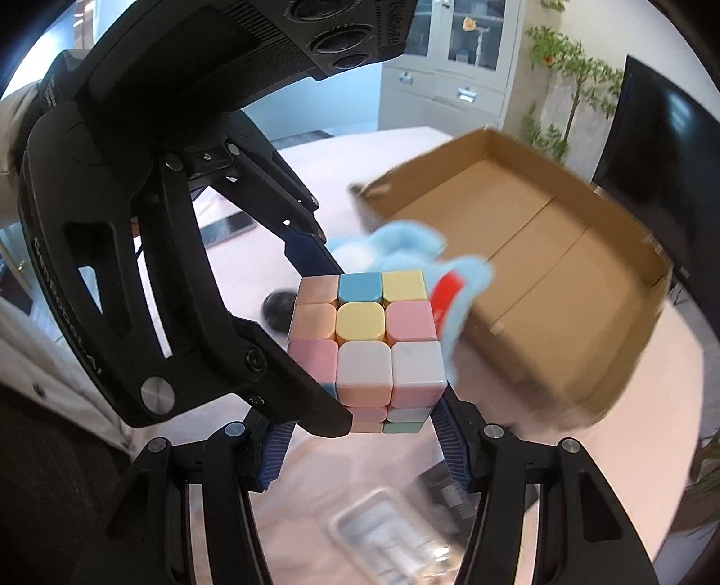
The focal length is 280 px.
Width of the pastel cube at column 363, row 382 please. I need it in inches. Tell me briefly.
About 0.8 in.
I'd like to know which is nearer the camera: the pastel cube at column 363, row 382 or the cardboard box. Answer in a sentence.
That's the pastel cube.
